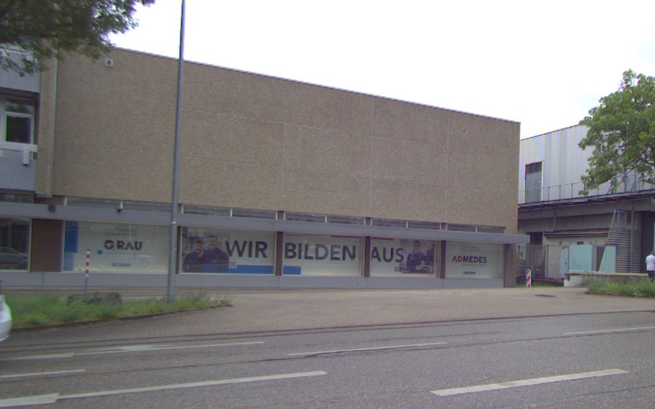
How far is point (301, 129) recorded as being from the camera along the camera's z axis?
30061 millimetres

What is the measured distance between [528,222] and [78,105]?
1358 inches

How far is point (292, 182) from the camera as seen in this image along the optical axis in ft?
97.7

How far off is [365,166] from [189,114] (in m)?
9.24

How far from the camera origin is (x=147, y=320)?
1271 cm

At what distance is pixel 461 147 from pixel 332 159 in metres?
8.29

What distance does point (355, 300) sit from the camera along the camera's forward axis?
1620 cm

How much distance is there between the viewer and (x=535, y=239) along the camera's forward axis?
46.7m

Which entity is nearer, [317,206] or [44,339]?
[44,339]

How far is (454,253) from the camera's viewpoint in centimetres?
3376

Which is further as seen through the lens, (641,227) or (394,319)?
(641,227)

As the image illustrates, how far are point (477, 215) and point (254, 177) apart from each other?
13531mm

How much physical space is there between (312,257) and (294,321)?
703 inches

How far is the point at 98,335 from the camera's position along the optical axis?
445 inches

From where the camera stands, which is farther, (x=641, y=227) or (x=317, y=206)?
(x=641, y=227)

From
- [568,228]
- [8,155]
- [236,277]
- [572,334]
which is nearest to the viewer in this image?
[572,334]

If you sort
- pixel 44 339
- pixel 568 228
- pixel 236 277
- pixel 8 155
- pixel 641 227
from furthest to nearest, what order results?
pixel 568 228, pixel 641 227, pixel 236 277, pixel 8 155, pixel 44 339

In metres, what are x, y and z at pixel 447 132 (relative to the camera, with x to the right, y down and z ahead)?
(7.17, -4.15, 33.13)

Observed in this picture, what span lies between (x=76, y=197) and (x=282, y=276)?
9.71m

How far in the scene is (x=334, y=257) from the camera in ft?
102

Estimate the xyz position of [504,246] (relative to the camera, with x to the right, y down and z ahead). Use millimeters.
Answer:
(11130, 2478, 34054)

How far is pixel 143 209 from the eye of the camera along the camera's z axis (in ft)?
83.8

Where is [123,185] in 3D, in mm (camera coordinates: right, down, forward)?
(-9024, -746, 27134)
